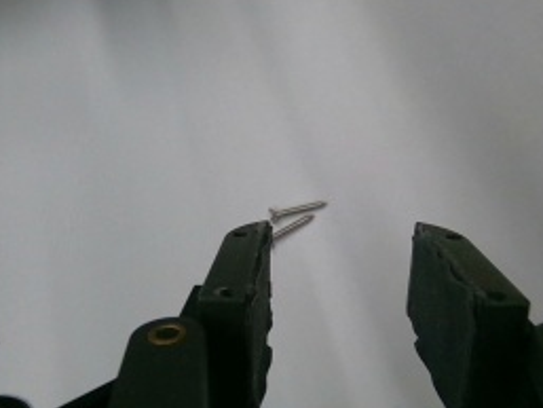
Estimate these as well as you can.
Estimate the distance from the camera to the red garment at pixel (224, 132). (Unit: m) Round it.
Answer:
not visible
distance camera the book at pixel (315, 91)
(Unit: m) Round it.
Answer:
book not found
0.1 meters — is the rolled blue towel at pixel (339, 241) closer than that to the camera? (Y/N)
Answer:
rolled blue towel not visible
